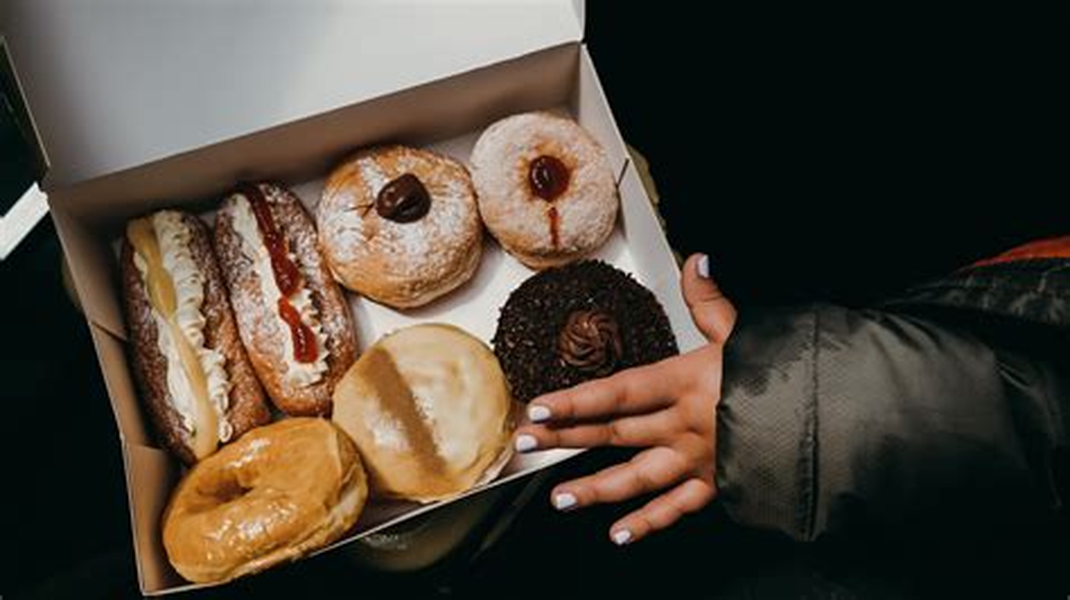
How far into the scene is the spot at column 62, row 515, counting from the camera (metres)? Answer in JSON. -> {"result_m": 0.77}
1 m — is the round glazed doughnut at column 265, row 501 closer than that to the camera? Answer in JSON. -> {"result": true}
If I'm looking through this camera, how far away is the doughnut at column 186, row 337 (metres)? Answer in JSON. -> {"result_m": 0.68}
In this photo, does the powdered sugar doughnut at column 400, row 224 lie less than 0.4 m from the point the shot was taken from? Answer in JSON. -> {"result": false}
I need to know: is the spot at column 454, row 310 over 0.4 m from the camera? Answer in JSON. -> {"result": true}
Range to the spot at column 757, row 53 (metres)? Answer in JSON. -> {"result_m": 0.82}
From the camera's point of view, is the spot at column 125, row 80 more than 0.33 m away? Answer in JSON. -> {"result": true}
